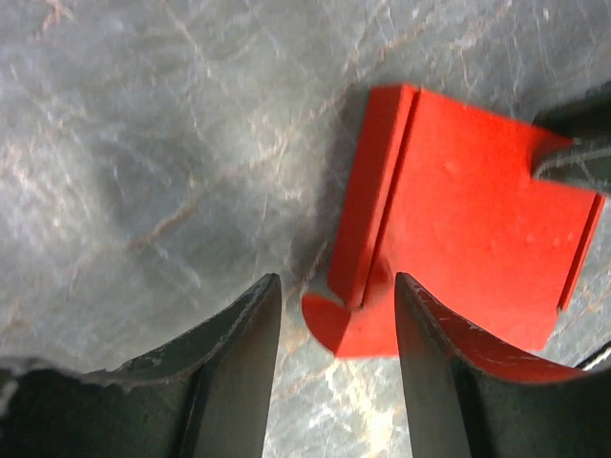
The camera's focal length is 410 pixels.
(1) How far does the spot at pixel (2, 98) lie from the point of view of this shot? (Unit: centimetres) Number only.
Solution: 11.8
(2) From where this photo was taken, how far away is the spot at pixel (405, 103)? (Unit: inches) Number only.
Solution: 5.3
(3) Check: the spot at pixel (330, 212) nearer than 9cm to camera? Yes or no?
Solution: No.
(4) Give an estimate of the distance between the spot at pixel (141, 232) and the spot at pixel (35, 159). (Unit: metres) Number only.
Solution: 0.035
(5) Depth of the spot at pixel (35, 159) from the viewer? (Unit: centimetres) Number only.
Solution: 12.5
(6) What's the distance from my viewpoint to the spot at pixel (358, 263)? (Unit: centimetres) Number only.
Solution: 14.6
